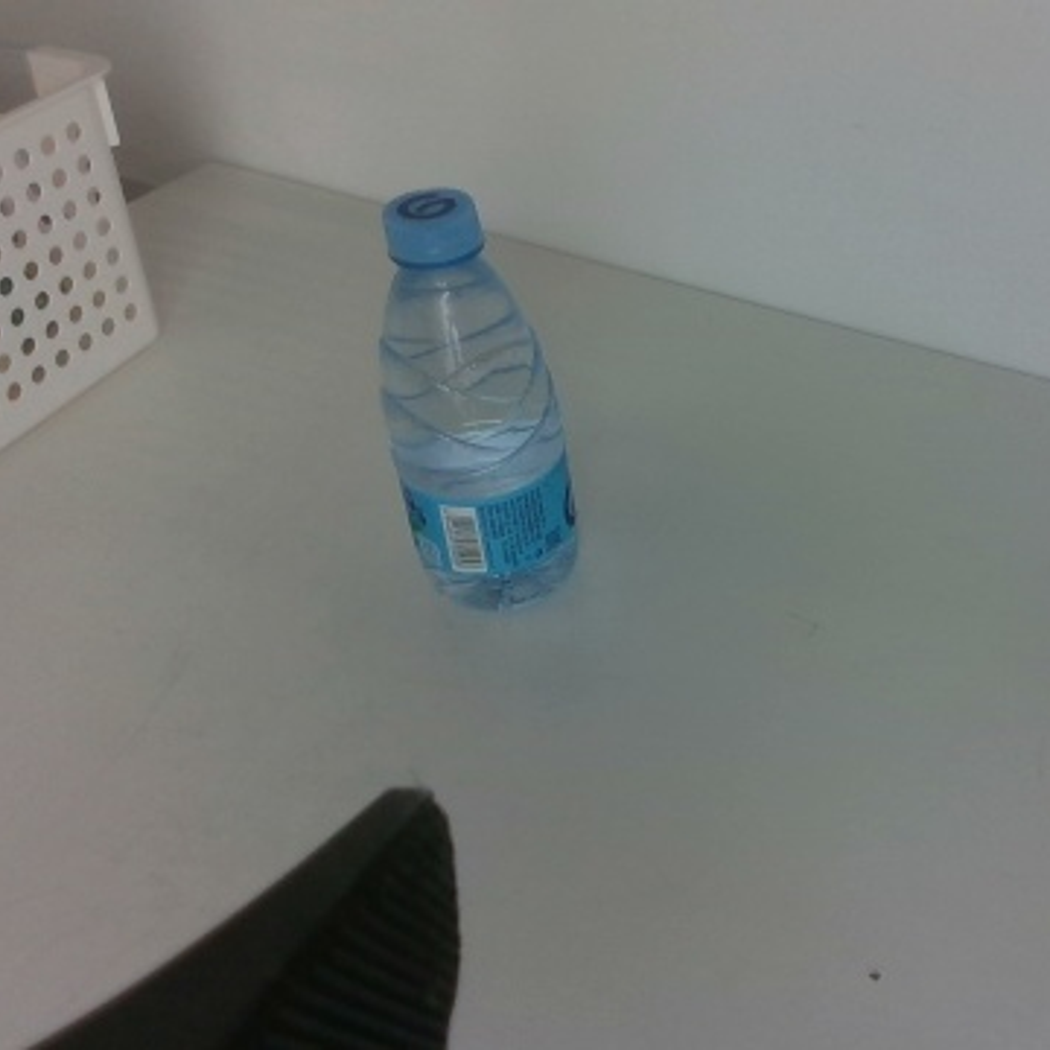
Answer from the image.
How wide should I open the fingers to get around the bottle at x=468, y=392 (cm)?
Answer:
Somewhere near 6.2 cm.
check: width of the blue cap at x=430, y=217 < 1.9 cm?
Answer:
no
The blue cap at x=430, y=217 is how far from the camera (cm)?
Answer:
Roughly 44.4 cm from the viewpoint.
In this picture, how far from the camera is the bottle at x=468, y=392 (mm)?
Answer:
Estimated at 471 mm.
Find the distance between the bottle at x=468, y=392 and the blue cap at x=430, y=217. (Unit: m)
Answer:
Somewhere around 0.063 m.
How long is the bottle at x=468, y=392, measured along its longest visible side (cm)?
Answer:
About 16.6 cm.
